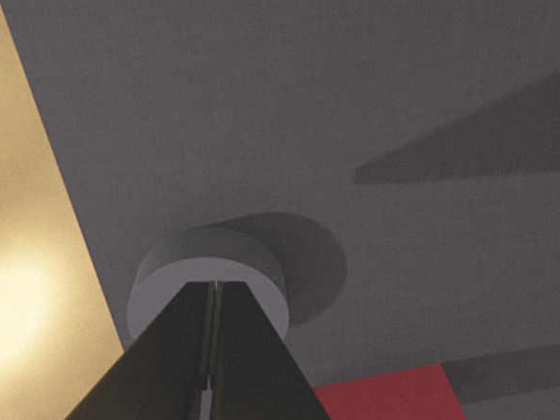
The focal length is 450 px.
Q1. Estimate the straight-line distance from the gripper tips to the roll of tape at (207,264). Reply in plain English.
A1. Right now, the roll of tape is 25 millimetres from the gripper tips.

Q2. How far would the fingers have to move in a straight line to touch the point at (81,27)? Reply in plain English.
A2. Straight-line range from the fingertips to the point at (81,27): 89 millimetres.

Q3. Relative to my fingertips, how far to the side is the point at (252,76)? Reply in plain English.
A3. The lateral offset of the point at (252,76) from the gripper fingertips is 11 millimetres to the right.

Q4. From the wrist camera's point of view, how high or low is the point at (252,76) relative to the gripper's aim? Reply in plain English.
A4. To line the gripper up with the point at (252,76) in its own frame, it must move 51 millimetres up.

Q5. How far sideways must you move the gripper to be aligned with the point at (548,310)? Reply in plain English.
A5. The left-right offset of the point at (548,310) with respect to the end effector is 142 millimetres to the right.

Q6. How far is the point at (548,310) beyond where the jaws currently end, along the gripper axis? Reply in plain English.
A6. The axial distance from the jaws to the point at (548,310) is 44 millimetres.

